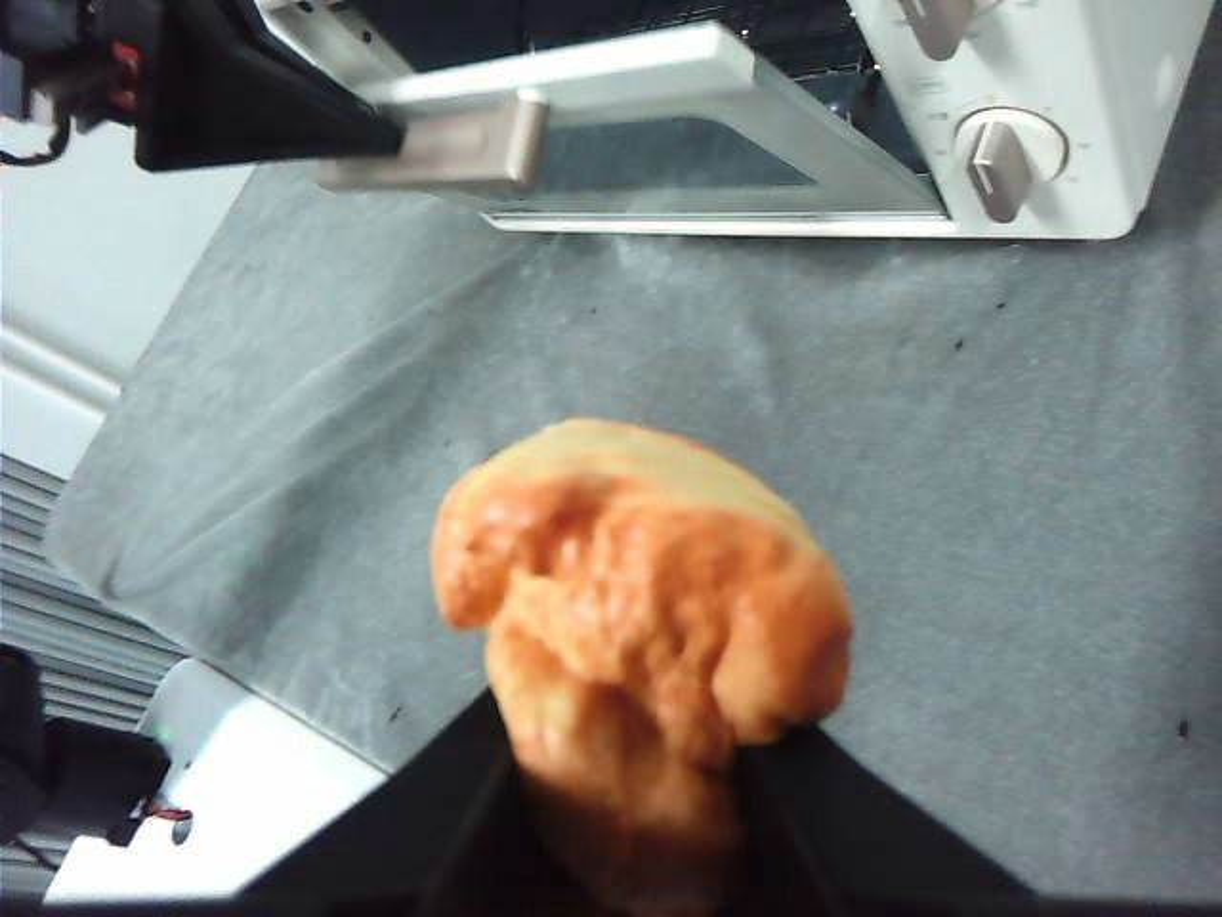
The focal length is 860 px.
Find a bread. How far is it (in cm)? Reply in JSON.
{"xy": [659, 602], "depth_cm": 8.4}
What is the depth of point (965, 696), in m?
0.298
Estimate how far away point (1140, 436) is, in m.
0.303
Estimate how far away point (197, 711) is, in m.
0.541
